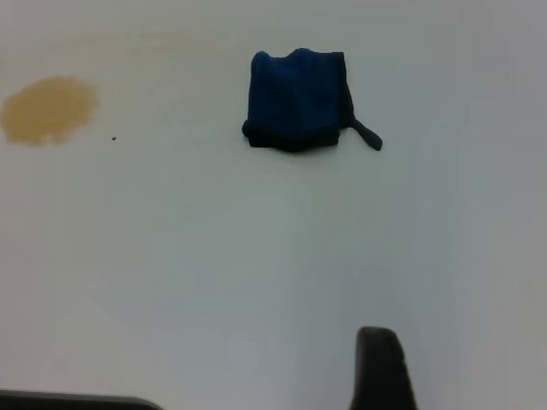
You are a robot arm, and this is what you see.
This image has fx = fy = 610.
[request] Estimate how far from the lens the stain located at <48, 109> is. Tell me briefly.
[reply] The depth of the stain located at <48, 109> is 616mm.
[request] How far is point <225, 134> away from point <110, 39>? Tell me briefly.
[reply] The direct distance between point <225, 134> and point <110, 39> works out to 187mm.
[request] Estimate the true distance between the stain located at <48, 109> and point <96, 332>. Tell me briefly.
[reply] The direct distance between the stain located at <48, 109> and point <96, 332> works out to 251mm.
